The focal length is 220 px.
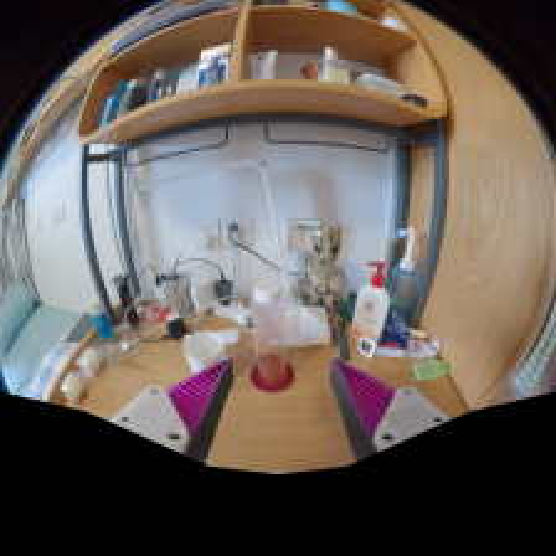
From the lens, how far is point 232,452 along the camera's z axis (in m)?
0.238

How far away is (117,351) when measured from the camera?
40.4 cm

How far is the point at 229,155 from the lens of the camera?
0.505 m

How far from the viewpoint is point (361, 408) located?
87mm

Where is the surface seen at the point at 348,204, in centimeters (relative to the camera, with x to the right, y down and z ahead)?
(19.5, -20.2, 56.1)

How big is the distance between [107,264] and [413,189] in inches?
39.49

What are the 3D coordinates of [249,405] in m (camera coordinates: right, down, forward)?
(-0.051, 0.223, 0.326)

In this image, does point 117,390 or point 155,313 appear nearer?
point 117,390

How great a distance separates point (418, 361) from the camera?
37.2cm

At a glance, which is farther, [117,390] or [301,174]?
[301,174]

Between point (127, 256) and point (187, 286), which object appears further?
point (127, 256)

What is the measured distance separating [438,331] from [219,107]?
0.669 m

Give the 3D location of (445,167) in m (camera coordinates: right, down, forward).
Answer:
(0.356, -0.234, 0.308)

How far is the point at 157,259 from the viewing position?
0.621 metres

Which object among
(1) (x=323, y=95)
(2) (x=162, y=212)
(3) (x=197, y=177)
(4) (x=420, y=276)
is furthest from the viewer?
(2) (x=162, y=212)

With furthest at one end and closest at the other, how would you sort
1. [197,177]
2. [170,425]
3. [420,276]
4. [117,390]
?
[197,177]
[420,276]
[117,390]
[170,425]

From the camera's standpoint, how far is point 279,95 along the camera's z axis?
0.274 m

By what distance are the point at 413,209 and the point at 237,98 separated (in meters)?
0.508

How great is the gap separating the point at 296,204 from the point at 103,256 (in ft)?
2.254

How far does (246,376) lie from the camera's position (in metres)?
0.391

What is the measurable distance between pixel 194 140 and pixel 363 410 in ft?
2.152

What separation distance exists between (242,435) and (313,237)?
41.1cm

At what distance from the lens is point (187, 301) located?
21.09 inches
